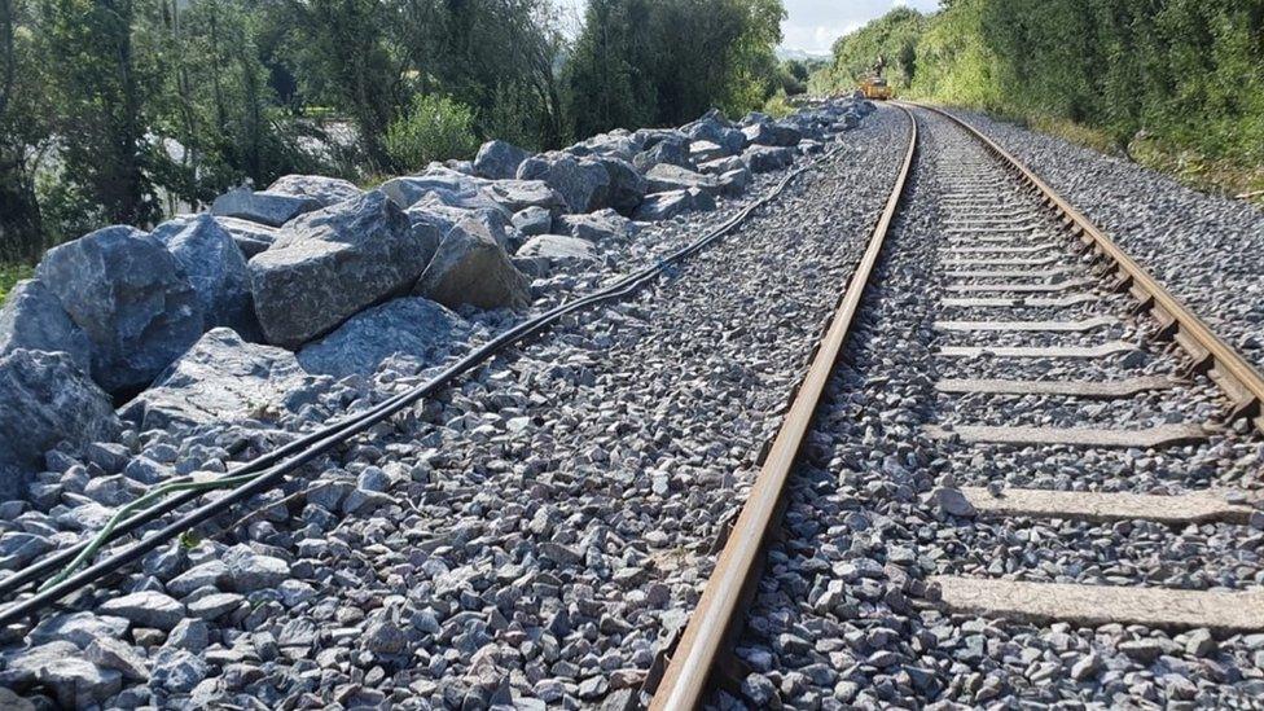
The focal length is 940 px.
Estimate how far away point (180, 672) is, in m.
2.586
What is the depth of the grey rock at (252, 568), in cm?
308.0
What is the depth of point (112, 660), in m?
2.559
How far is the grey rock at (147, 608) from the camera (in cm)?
285.2
